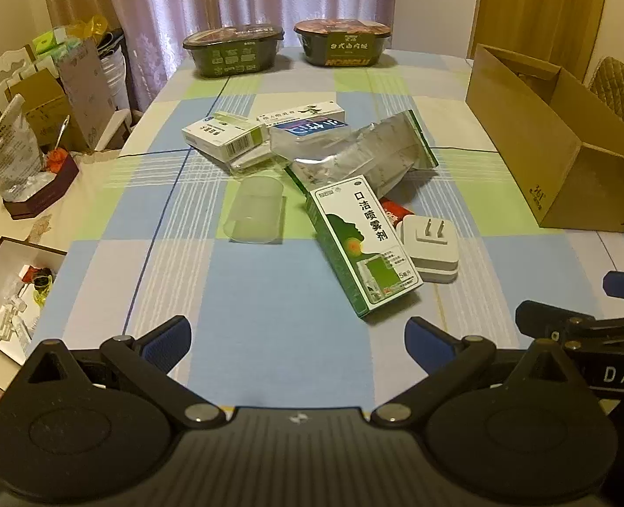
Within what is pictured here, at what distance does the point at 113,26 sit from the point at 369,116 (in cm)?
158.0

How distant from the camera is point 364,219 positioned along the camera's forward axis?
0.906 ft

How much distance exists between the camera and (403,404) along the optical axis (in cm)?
6.4

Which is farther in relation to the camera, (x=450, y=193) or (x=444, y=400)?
(x=450, y=193)

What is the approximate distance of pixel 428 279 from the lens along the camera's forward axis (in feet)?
0.967

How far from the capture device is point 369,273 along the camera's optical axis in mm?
260

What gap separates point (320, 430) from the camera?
0.057 metres

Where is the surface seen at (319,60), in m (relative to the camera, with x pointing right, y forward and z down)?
(0.019, 0.603, -0.404)

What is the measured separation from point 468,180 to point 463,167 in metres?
0.028

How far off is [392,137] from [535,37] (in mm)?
811

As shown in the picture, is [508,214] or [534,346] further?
[508,214]

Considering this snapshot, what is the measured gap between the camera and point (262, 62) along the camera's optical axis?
0.586 metres

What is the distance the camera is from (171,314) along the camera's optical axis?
0.275m

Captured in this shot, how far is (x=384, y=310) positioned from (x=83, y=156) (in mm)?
1122

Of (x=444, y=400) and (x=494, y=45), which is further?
(x=494, y=45)

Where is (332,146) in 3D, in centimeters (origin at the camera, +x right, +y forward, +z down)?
(2.2, 32.7, -11.1)

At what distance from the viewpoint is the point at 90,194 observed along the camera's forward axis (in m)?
0.772

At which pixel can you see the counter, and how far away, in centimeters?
[262,302], 28.6 centimeters
